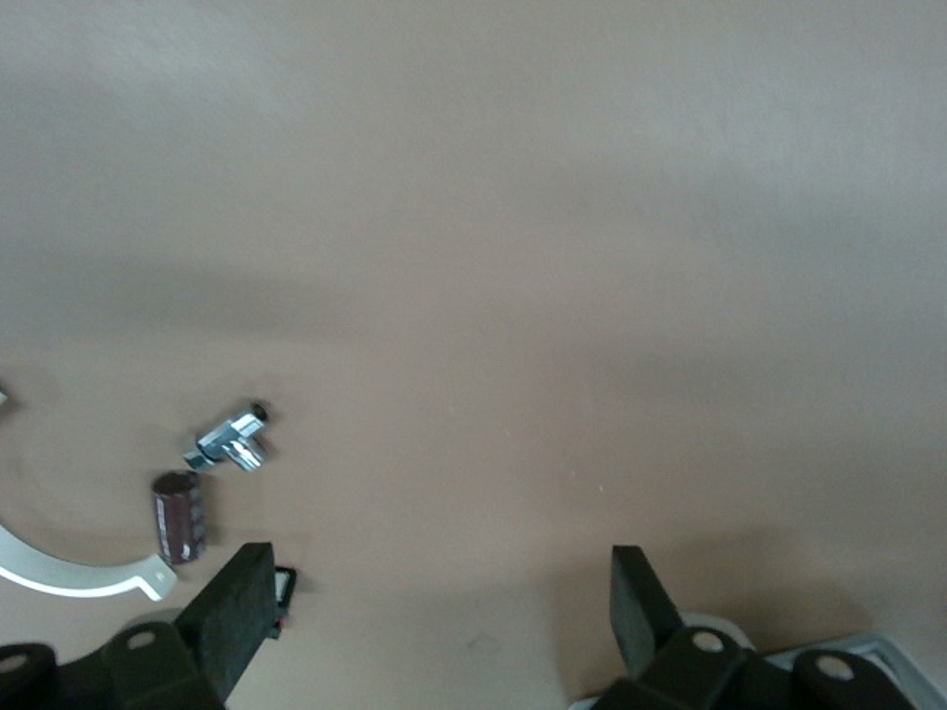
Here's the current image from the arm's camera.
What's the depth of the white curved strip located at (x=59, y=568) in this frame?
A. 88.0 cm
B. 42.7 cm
B
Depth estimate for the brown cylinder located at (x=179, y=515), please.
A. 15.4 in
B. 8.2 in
A
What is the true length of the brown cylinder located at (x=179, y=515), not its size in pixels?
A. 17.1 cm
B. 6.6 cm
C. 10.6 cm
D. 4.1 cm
B
